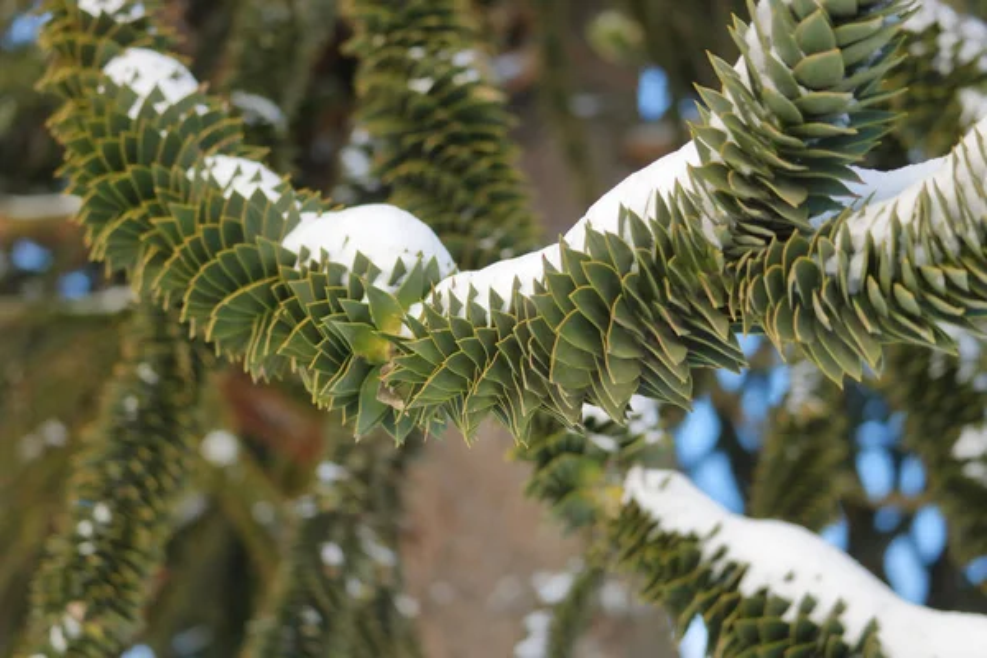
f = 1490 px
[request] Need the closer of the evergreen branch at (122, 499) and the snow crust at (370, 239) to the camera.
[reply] the snow crust
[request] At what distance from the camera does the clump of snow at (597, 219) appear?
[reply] 72.0 centimeters
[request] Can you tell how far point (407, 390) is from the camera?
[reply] 72.8 centimeters
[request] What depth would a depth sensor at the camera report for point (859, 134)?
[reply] 67.3 centimeters
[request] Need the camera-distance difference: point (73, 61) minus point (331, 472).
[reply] -29.1 centimeters
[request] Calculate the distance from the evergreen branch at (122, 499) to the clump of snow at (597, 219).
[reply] 44.0 centimeters
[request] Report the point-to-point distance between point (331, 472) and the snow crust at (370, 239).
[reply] 44.9 centimeters
